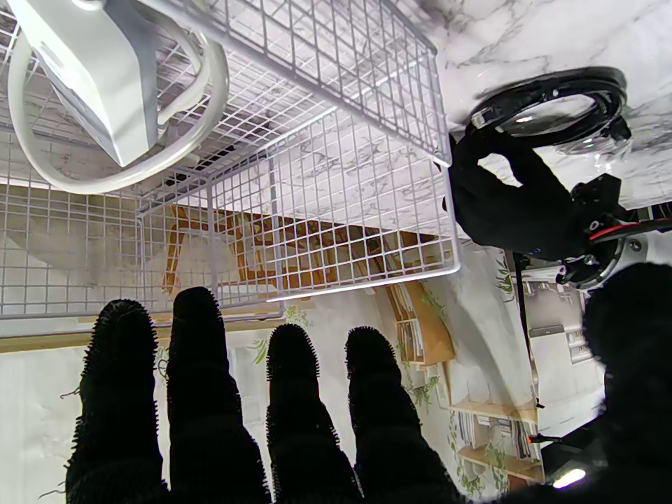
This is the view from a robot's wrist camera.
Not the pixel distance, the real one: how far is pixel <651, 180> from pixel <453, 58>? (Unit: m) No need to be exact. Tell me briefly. Straight line: 0.57 metres.
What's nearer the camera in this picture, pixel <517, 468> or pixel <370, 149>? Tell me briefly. Pixel <370, 149> is the nearer one.
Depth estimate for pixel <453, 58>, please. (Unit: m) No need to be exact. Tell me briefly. Somewhere near 0.28 metres.
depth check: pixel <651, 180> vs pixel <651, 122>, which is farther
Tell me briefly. Pixel <651, 180>, I'd say.
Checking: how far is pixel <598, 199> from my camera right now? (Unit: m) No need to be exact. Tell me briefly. Close to 0.39 metres.
